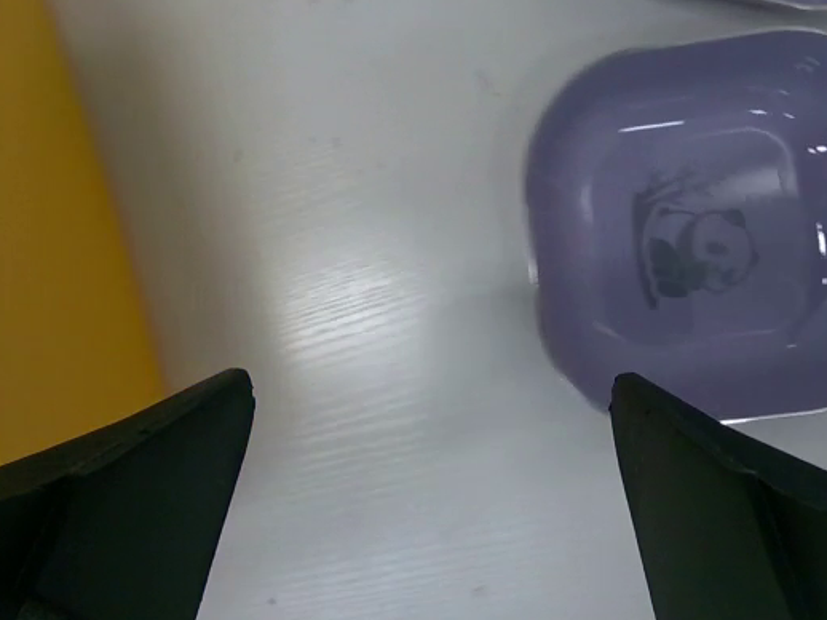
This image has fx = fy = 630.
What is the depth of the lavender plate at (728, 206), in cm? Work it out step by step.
Actual size ~ 15.0 cm
Opposite edges: (708, 42), (748, 417)
Size in the image = sqrt((748 - 708)**2 + (417 - 42)**2) = 377 px
Depth = focal length * actual size / size in the image = 630 * 15.0 / 377 = 25.1 cm
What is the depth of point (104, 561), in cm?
8.7
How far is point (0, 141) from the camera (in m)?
0.22
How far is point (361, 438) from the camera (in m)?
0.29
